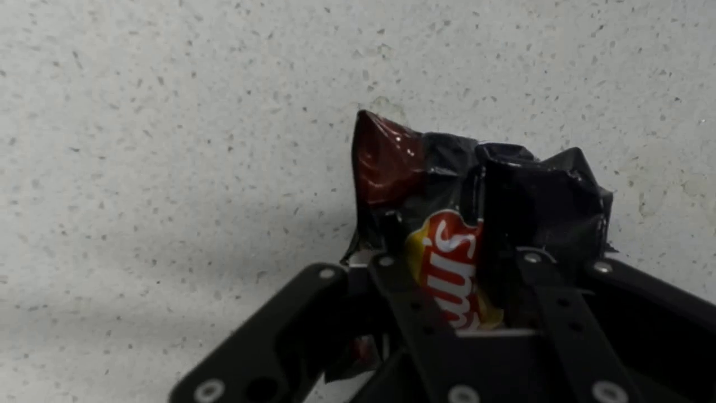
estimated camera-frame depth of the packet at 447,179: 13 cm
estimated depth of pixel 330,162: 18 cm
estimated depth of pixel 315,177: 18 cm
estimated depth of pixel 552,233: 13 cm
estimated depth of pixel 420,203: 14 cm
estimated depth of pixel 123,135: 16 cm
